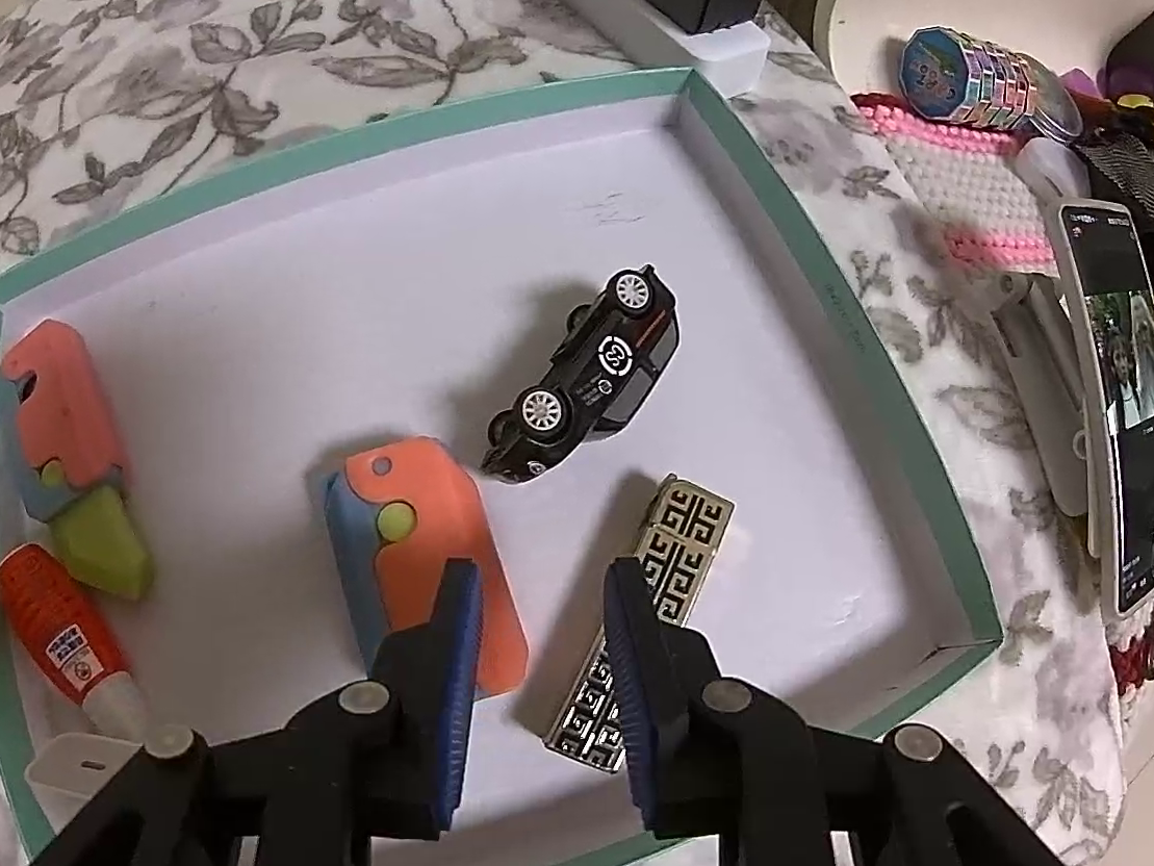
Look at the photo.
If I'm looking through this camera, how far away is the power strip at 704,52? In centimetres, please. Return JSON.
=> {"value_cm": 22.7}
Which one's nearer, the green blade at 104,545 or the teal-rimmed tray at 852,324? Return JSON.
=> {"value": "green blade"}
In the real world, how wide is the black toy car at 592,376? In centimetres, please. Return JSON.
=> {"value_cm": 2.7}
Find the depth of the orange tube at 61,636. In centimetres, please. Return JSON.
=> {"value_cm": 13.8}
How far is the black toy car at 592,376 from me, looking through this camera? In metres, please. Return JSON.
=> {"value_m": 0.162}
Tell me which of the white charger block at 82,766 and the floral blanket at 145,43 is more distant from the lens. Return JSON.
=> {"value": "floral blanket"}
